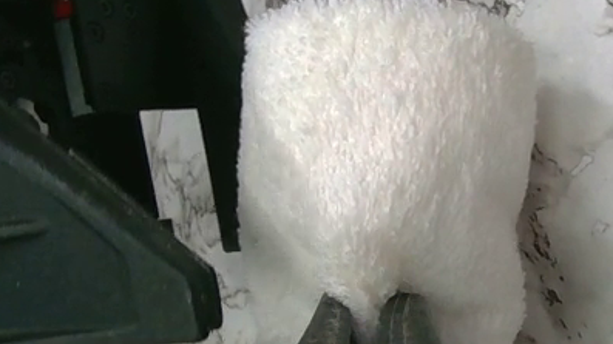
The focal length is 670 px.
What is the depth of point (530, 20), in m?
0.188
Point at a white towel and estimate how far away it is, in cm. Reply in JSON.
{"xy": [386, 133], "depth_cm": 13.6}
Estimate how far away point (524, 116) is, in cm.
15.6
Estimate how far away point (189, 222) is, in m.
0.291
